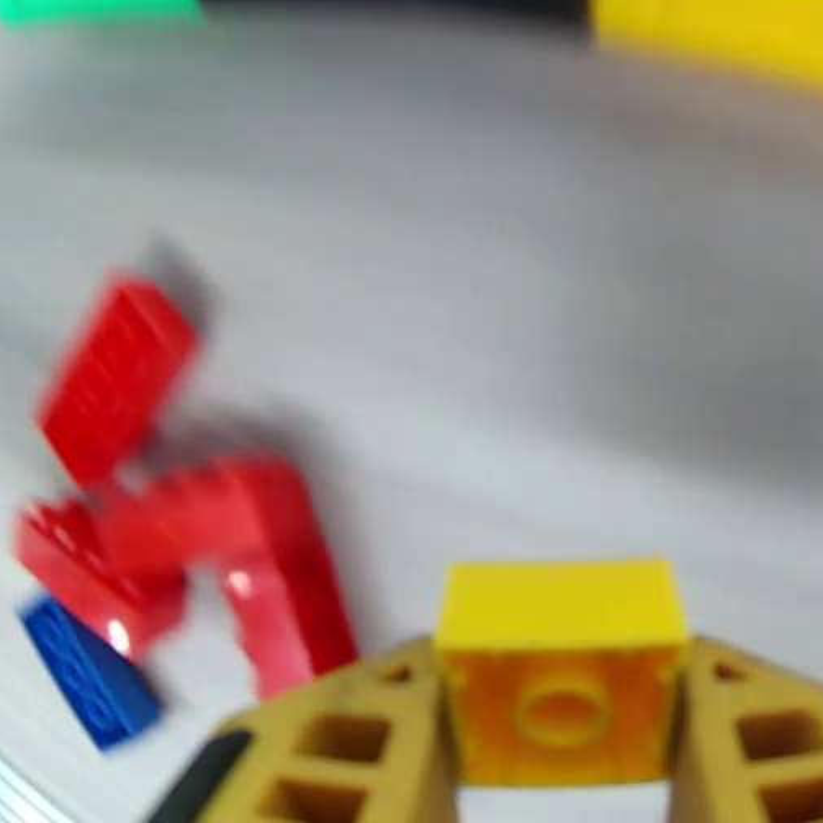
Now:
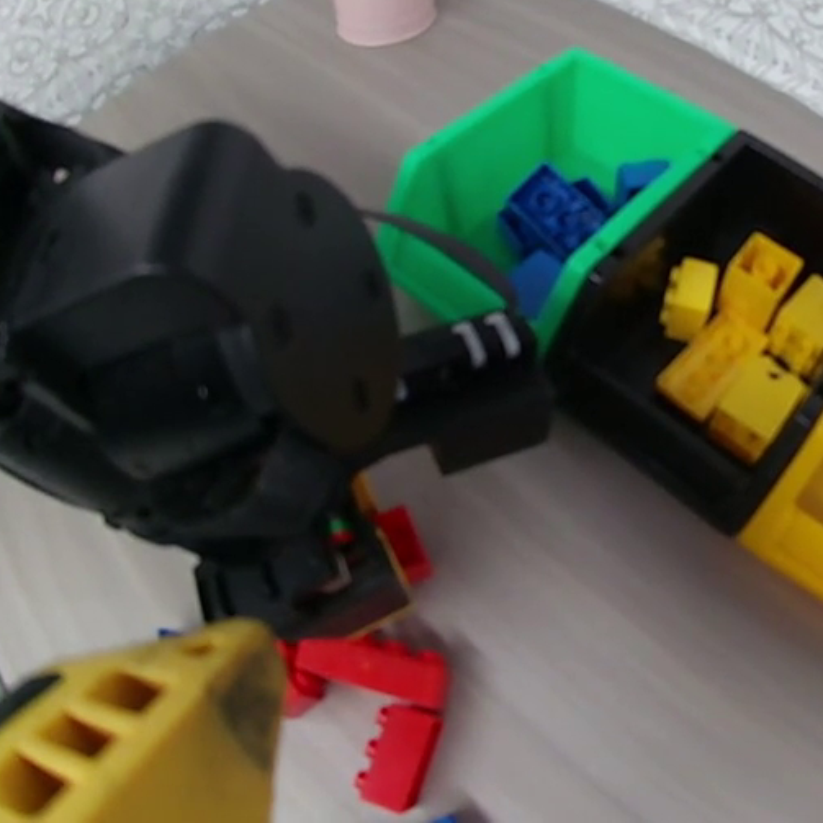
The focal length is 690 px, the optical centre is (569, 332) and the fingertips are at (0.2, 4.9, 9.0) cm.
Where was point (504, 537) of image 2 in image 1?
[264, 218]
